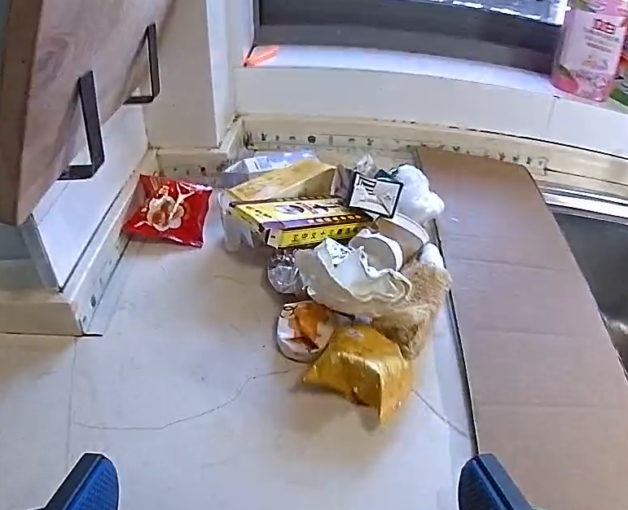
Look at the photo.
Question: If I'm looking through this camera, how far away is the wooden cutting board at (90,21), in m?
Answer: 0.274 m.

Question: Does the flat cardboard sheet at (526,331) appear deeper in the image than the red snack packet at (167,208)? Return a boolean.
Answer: False

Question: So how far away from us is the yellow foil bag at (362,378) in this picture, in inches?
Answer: 14.0 in from the camera.

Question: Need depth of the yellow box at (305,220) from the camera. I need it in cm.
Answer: 46.9 cm, roughly.

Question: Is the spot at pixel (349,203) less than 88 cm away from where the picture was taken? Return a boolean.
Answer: True

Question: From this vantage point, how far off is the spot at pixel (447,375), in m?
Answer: The camera is 0.395 m from the spot at pixel (447,375).

